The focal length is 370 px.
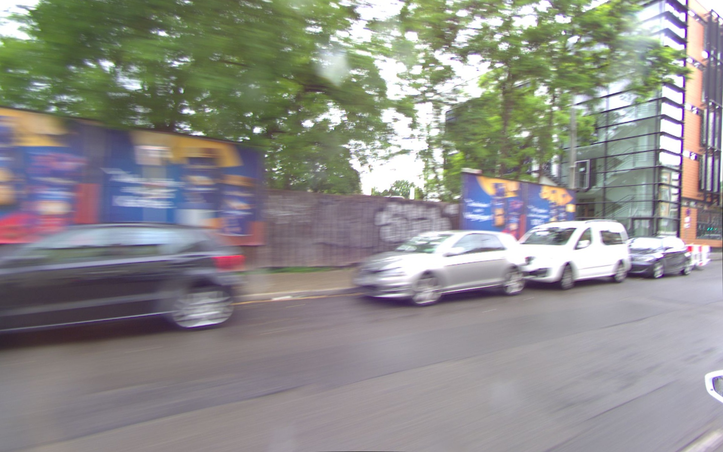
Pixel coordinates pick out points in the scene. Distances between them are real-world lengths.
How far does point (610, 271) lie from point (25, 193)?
14.6 m

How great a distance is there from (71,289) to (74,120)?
17.3 ft

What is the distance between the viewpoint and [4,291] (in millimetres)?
4026

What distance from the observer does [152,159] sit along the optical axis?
6.70m

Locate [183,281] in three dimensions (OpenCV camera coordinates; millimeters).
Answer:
(-2368, 670, 4865)

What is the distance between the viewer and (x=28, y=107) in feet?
26.7

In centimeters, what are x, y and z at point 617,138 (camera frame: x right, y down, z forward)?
(1838, -630, 2693)

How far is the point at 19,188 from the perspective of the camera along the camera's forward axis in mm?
7412

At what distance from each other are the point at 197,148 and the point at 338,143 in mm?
3436

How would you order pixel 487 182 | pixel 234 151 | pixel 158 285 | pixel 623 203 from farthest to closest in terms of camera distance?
pixel 623 203 > pixel 487 182 > pixel 234 151 > pixel 158 285

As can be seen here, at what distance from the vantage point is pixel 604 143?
2806cm

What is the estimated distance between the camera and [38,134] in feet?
24.6

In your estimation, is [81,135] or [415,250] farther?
[81,135]

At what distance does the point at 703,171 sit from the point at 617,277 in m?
24.9

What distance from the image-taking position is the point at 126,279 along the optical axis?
464cm

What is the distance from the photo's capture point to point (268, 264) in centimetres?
1024

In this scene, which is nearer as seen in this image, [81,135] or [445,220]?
[81,135]

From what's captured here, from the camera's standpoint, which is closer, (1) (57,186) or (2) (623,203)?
(1) (57,186)

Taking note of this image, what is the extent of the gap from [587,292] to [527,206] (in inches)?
316

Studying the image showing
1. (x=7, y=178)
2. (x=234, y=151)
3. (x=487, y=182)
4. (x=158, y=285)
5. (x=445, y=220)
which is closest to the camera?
(x=158, y=285)

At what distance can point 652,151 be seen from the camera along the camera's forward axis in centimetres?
2657

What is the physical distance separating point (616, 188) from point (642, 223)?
304 centimetres

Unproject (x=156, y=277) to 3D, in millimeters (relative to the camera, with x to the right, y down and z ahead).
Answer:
(-2648, 590, 4715)
